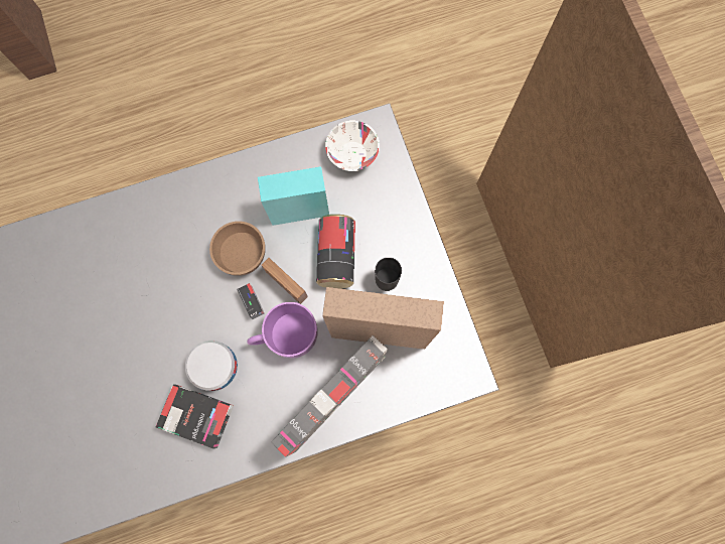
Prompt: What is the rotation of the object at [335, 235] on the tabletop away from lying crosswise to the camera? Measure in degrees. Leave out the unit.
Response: 89

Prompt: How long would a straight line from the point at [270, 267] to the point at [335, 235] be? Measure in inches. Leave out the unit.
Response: 5.0

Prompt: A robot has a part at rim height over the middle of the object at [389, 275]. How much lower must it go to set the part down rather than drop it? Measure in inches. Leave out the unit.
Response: 2.8

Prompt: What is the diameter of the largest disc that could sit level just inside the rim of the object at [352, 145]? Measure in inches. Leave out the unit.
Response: 3.7

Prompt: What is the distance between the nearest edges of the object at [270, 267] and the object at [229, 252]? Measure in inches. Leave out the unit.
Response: 0.4

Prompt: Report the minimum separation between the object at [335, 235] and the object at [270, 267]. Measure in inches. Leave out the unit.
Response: 1.0

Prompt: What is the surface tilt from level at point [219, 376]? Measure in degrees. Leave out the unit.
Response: 0

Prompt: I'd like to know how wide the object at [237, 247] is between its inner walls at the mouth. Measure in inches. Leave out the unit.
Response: 3.6

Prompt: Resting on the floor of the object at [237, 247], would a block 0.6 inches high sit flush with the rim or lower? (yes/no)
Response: yes

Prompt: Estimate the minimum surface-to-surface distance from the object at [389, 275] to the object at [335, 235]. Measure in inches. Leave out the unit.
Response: 1.5

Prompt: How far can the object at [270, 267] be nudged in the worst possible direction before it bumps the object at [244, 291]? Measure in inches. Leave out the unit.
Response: 1.4

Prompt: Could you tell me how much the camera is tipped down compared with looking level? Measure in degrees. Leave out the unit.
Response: 77

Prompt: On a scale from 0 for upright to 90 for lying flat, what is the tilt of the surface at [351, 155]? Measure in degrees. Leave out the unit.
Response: 90

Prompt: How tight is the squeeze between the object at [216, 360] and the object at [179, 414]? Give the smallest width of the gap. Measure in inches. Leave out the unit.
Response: 0.3

